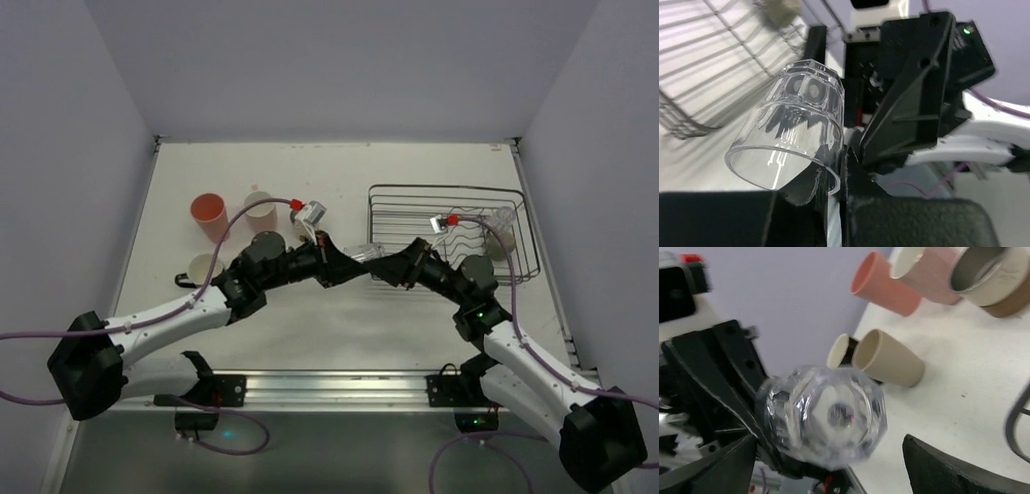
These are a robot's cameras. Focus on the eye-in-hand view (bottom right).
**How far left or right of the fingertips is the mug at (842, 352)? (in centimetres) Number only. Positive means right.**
2.2

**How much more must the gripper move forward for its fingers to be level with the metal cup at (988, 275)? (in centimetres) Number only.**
19.2

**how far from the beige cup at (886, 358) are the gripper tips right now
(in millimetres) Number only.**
264

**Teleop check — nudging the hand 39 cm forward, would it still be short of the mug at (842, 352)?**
No

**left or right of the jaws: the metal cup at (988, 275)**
right

